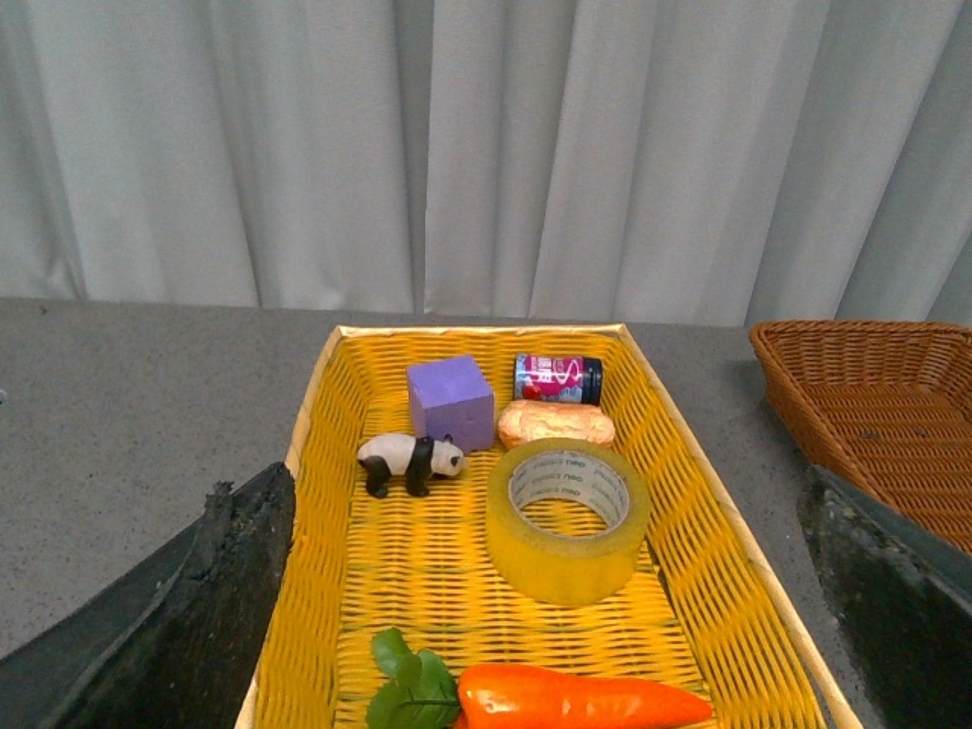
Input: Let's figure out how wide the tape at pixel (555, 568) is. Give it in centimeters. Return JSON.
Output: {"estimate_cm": 10.3}
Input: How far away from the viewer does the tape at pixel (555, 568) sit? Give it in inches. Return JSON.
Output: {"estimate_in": 14.6}
